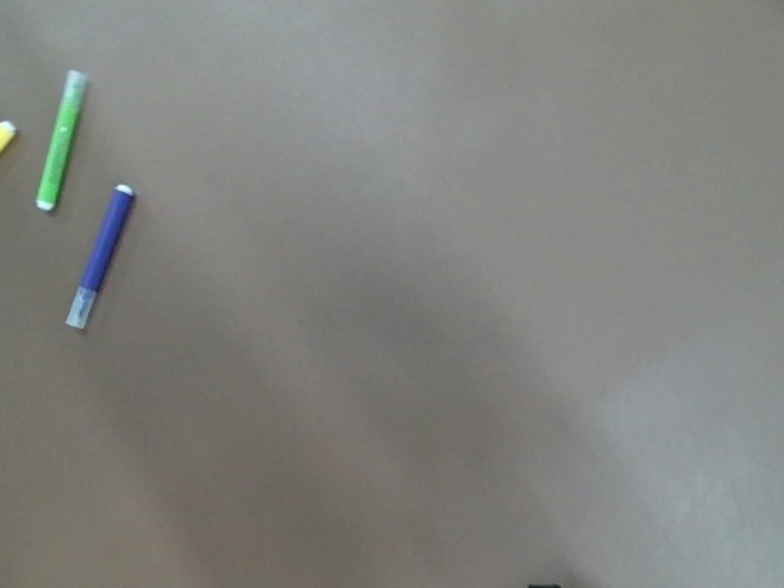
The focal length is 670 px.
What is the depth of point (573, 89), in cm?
48.3
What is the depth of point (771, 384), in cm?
42.2
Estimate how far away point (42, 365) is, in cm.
60.2
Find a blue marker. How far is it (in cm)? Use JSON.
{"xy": [122, 196], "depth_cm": 58.3}
